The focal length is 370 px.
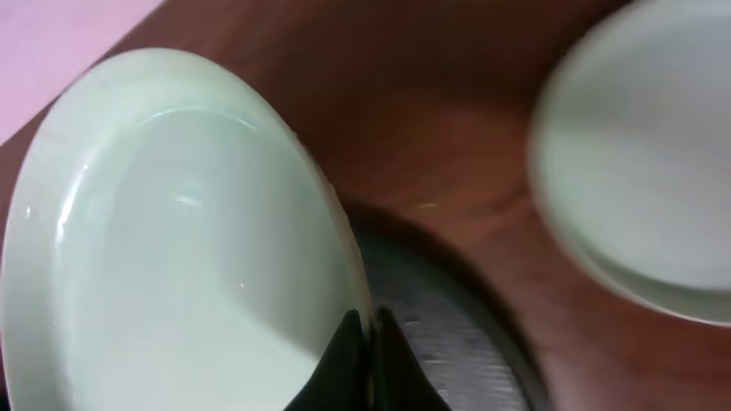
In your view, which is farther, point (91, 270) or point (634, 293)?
point (634, 293)

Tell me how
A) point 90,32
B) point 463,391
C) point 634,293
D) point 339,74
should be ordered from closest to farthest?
point 634,293 < point 463,391 < point 339,74 < point 90,32

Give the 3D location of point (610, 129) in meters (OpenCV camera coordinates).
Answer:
(0.155, -0.046, 0.229)

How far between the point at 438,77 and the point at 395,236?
4.79 inches

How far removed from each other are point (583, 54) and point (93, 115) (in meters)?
0.272

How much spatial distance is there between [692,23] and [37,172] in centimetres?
35.6

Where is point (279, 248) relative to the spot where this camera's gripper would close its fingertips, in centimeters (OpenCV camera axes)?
(-3.1, -1.8, 4.5)

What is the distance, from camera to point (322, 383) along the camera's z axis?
0.197 ft

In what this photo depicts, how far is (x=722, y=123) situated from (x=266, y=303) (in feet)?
0.875

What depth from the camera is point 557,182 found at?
0.237 m

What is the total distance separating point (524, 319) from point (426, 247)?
80 millimetres

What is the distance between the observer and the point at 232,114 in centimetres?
14.6

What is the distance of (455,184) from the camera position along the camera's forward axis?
264mm

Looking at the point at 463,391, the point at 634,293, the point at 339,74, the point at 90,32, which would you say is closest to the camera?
the point at 634,293

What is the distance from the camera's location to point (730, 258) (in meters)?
0.207

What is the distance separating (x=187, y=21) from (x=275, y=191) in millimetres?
313

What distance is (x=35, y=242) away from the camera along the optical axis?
0.566 feet

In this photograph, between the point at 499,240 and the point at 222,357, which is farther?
the point at 499,240

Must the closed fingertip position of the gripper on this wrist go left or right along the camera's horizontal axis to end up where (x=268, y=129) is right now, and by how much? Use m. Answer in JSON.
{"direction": "left", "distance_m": 0.035}

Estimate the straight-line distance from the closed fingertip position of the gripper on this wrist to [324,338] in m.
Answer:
0.040

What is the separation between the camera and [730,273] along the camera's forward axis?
207mm

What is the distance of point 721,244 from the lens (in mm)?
209

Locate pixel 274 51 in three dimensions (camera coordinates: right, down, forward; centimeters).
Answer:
(-7.7, -13.3, 32.4)

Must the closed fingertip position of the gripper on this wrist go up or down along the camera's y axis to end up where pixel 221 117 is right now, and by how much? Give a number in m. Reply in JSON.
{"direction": "up", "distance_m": 0.070}

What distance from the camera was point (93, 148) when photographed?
6.48 inches

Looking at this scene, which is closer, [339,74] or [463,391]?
[463,391]

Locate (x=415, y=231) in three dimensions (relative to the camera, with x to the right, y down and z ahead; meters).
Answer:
(0.039, 0.020, 0.274)
